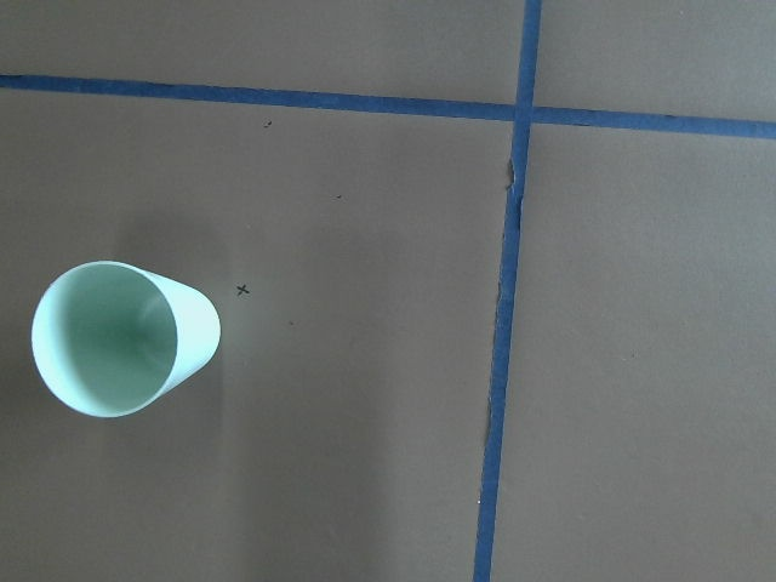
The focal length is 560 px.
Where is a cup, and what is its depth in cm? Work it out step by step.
Pixel: (123, 332)
Edges: (77, 267), (161, 393)
Size in the image = √((161 − 77)² + (393 − 267)²) = 151 px
True size ≈ 8.5 cm
Distance = focal length × true size ÷ size in the image = 560 × 8.5 ÷ 151 = 31.5 cm
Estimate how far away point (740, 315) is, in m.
0.336
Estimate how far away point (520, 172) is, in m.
0.345
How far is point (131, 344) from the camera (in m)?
0.348
